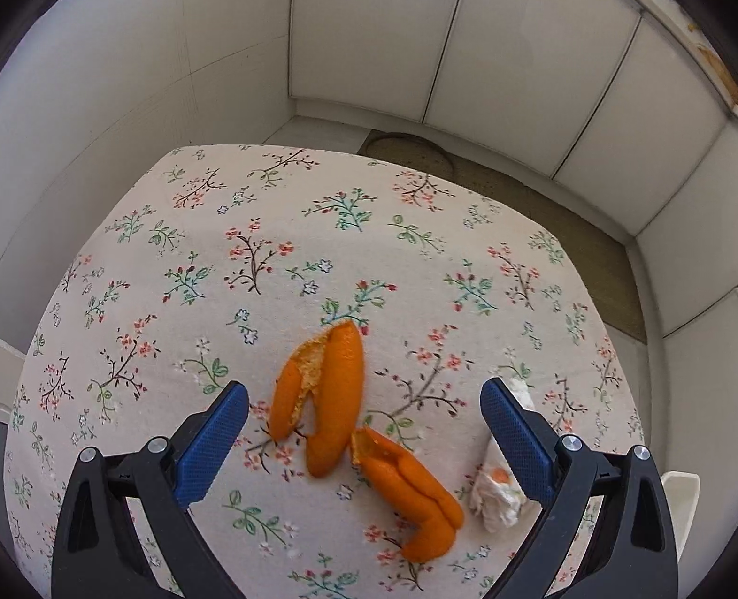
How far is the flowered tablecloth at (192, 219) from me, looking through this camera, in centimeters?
Approximately 19.5 centimeters
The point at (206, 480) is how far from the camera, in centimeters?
Approximately 6.4 centimeters
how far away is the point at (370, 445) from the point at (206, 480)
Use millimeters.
Approximately 85 millimeters
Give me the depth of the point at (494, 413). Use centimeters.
Approximately 9.5 centimeters
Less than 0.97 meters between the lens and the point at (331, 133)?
Yes
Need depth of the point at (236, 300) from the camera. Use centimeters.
Approximately 16.8 centimeters
